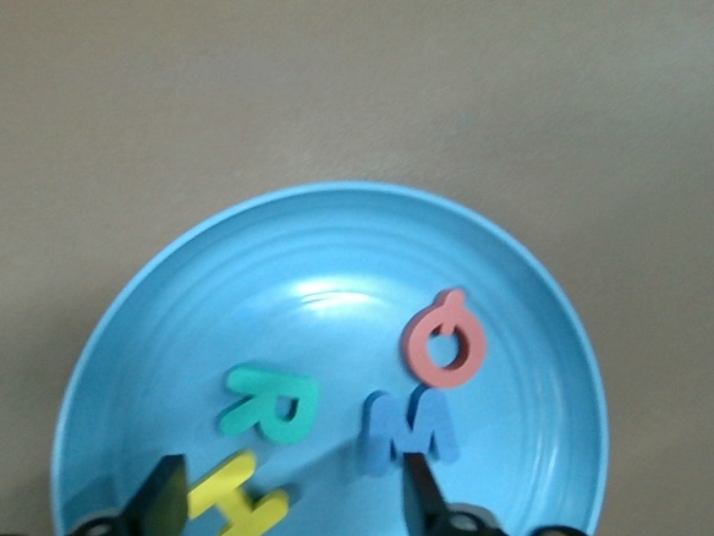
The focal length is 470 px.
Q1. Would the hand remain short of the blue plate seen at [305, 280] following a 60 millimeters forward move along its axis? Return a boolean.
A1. false

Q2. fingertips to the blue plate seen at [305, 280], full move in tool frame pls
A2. right by 3 millimeters; up by 63 millimeters; forward by 25 millimeters

